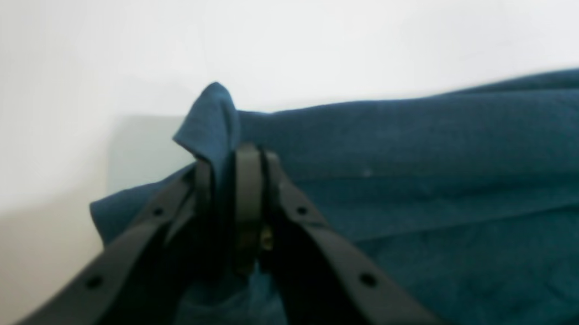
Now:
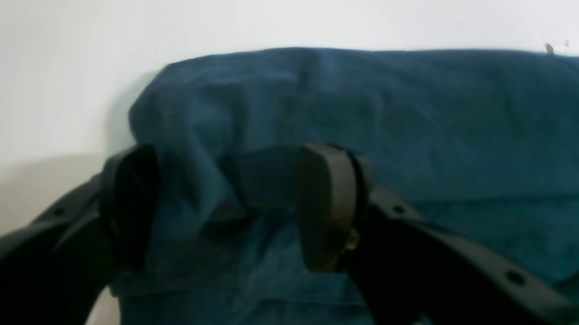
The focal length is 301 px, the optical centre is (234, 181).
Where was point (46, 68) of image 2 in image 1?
[51, 116]
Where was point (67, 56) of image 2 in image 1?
[73, 104]
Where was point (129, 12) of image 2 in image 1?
[136, 60]
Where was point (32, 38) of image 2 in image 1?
[39, 87]
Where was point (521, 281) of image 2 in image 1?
on the gripper
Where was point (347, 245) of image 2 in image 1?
on the gripper
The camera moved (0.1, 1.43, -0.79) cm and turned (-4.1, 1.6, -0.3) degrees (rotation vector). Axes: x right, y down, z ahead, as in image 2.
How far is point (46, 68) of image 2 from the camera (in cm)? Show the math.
Same point in image 1: (51, 116)
Lens distortion: small
Corrected for the turn = (51, 116) rotated by (4.1, -1.6, 0.3) degrees = (36, 91)
Disparity in y = 91 - 68 = 23 px
Pixels from centre = 91 - 181 = -90 px
Depth = (focal length * move down - pixels from centre * move ahead) / disparity = (301 * 1.43 - (-90) * (-0.79)) / 23 = (430.43 - 71.1) / 23 = 359.33 / 23 = 15.6 cm
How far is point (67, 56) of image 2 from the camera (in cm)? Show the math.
Same point in image 1: (73, 104)
Lens distortion: small
Corrected for the turn = (73, 104) rotated by (4.1, -1.6, 0.3) degrees = (59, 78)
Disparity in y = 78 - 56 = 22 px
Pixels from centre = 78 - 181 = -103 px
Depth = (focal length * move down - pixels from centre * move ahead) / disparity = (301 * 1.43 - (-103) * (-0.79)) / 22 = (430.43 - 81.37) / 22 = 349.06 / 22 = 15.9 cm
